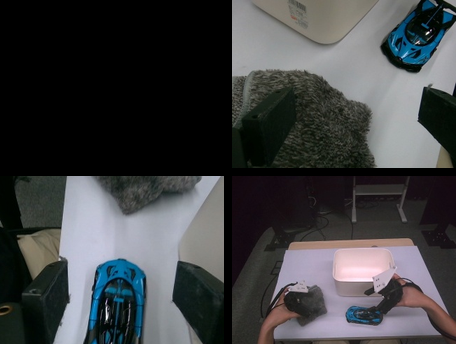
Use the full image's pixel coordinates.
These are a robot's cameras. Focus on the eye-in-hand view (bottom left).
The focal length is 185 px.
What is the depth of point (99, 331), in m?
0.205
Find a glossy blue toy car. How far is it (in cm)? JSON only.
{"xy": [116, 310], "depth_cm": 21.4}
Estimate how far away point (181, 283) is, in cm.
9.5
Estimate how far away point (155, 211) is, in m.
0.309
